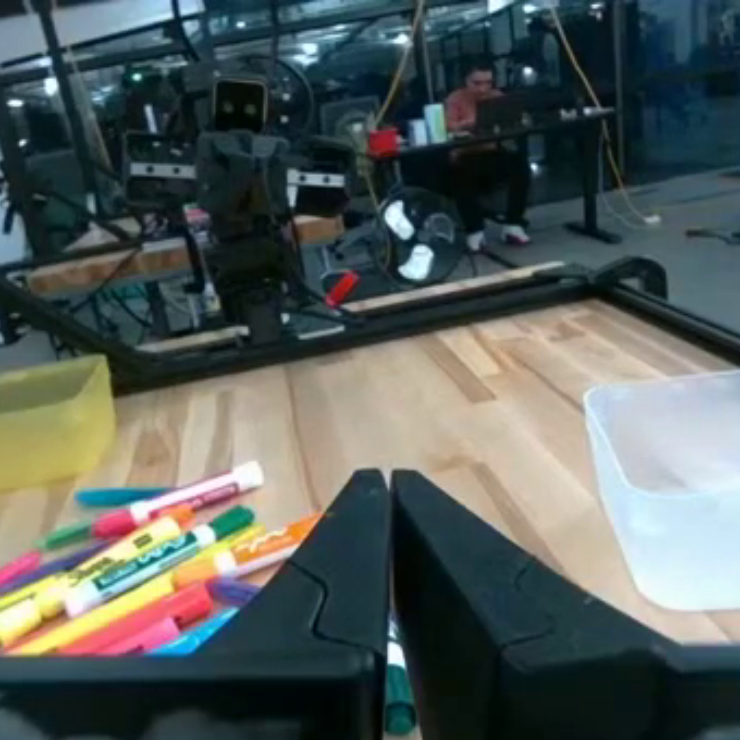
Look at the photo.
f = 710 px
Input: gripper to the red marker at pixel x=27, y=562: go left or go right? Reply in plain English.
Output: To grasp the red marker at pixel x=27, y=562, the jaws have to slide left.
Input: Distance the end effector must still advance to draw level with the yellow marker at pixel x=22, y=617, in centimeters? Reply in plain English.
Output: The forward offset of the yellow marker at pixel x=22, y=617 from the gripper's fingertips along the gripper's axis is 22.3 centimeters.
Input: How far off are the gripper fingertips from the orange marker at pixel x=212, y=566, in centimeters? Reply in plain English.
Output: Right now, the orange marker at pixel x=212, y=566 is 32.2 centimeters from the gripper tips.
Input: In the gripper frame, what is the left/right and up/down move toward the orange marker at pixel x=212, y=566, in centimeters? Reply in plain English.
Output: The in-plane displacement from the gripper axis to the orange marker at pixel x=212, y=566 amounts to 8.0 centimeters to the left and 18.5 centimeters down.
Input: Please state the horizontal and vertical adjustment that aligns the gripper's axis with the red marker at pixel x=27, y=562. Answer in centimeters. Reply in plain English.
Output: The in-plane displacement from the gripper axis to the red marker at pixel x=27, y=562 amounts to 20.2 centimeters to the left and 20.3 centimeters down.
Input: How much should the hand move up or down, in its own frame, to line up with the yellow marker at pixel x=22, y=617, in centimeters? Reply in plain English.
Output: For the arm to point straight at the yellow marker at pixel x=22, y=617, its up/down shift in gripper coordinates is 19.8 centimeters down.
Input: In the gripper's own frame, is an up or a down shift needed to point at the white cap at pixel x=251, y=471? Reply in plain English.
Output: To aim directly at the white cap at pixel x=251, y=471, the end effector must shift, in its own frame, down.
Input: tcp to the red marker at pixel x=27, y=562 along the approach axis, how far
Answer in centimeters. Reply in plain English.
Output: The forward distance from the fingertips along the gripper's pointing direction to the red marker at pixel x=27, y=562 is 28.1 centimeters.
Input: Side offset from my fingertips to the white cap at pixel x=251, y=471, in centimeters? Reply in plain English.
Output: Measured left/right from the fingertips, the white cap at pixel x=251, y=471 sits 6.8 centimeters to the left.
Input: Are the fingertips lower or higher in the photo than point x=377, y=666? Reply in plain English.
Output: The fingertips are higher in the photo.
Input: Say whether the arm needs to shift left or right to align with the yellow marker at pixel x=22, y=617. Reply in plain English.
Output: The yellow marker at pixel x=22, y=617 lies to the gripper's left.
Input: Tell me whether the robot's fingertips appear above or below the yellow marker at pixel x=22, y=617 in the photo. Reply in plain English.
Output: The robot's fingertips appear above the yellow marker at pixel x=22, y=617 in the photo.
